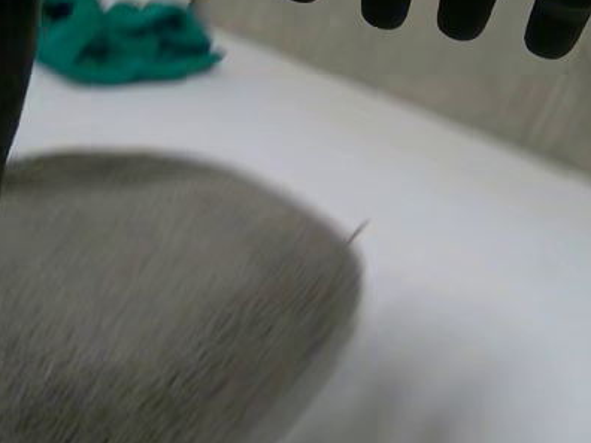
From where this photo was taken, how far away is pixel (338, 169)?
49.0 centimetres.

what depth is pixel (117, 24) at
56.2 centimetres.

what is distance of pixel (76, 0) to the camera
55.3 centimetres.

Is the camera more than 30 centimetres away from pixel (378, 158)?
Yes.

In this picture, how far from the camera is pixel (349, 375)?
26.8 centimetres.

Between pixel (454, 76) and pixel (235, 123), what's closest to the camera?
Pixel (235, 123).

